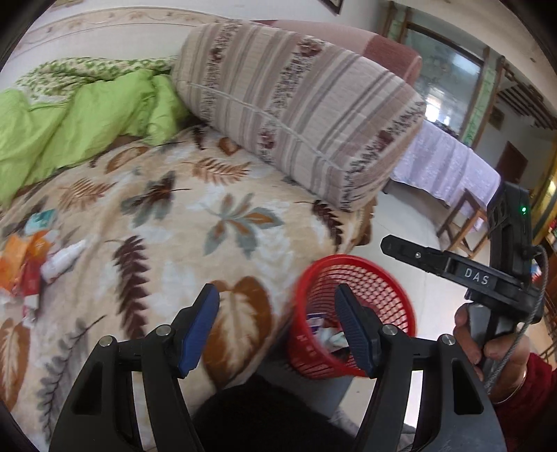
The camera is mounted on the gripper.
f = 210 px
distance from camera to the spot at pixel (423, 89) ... 2.466 meters
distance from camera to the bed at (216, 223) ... 0.354 meters
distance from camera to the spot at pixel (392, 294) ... 0.332 meters
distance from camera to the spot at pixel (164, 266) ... 0.262 meters
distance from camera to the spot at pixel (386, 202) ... 1.584 meters
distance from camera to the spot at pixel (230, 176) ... 0.484 meters
